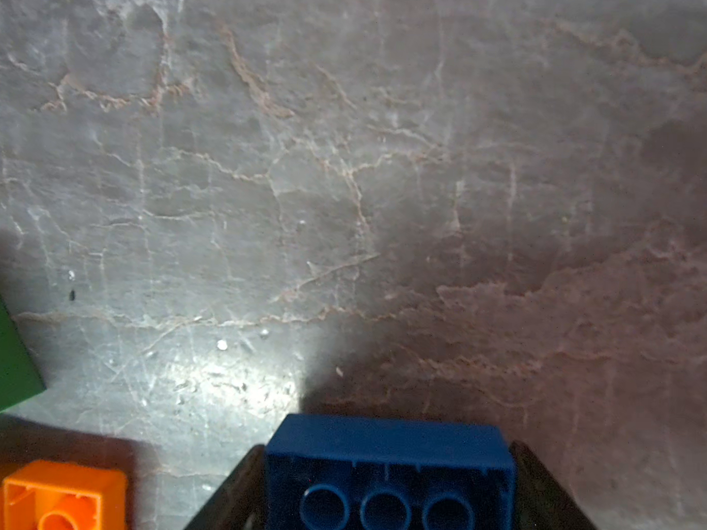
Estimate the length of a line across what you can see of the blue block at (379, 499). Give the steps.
Physical span ≈ 6.0 cm
Opposite edges: (267, 493), (513, 508)
Apparent span = √((513 − 267)² + (508 − 493)²) = 246 px
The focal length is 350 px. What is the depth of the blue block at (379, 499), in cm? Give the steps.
Depth = focal length × physical span / apparent span = 350 × 6.0 / 246 = 8.5 cm
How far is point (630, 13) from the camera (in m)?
0.094
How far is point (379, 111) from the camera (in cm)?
10.1
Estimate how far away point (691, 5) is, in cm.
9.3
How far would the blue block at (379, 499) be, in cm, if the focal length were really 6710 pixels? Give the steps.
Depth = focal length × physical span / apparent span = 6710 × 6.0 / 246 = 163.7 cm
